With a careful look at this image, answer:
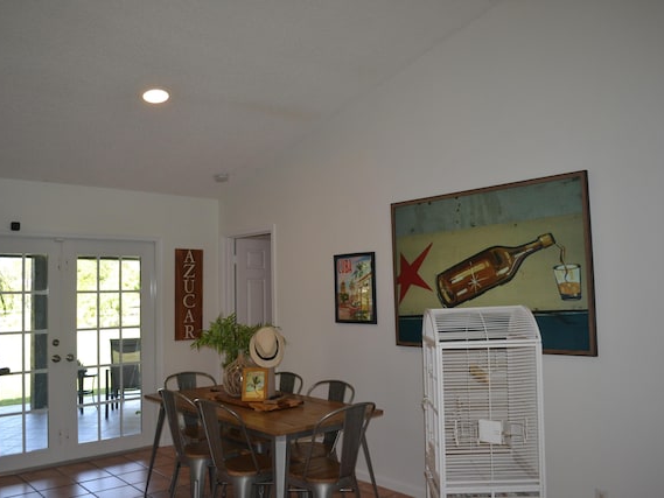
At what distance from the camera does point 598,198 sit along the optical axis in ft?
10.9

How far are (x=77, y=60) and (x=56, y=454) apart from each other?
3359mm

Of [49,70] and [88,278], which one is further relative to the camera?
[88,278]

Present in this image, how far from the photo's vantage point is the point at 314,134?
200 inches

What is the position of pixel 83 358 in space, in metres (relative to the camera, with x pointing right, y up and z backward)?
(-2.20, -0.97, -5.31)

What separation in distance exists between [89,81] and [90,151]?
101cm

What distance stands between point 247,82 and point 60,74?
1190 millimetres

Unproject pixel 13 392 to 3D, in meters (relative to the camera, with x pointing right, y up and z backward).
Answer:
(-2.62, -1.18, -4.92)

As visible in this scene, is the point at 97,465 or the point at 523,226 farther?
the point at 97,465

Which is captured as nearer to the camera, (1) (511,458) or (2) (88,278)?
(1) (511,458)

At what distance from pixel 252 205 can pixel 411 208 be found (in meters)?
2.01

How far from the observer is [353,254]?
4.66 m

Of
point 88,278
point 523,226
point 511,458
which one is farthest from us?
point 88,278

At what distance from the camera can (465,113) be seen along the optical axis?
157 inches

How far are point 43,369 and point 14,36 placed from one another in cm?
293

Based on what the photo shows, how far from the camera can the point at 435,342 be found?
2873 mm

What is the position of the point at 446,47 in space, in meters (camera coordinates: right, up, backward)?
(0.77, 1.37, -4.11)

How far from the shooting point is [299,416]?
3.49 meters

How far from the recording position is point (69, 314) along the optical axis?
5244 millimetres

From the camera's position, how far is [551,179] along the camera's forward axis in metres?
3.49

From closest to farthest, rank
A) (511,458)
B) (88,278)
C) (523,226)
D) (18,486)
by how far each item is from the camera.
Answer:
1. (511,458)
2. (523,226)
3. (18,486)
4. (88,278)

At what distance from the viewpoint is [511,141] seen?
3.72m

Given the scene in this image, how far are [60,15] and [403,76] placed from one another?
90.4 inches
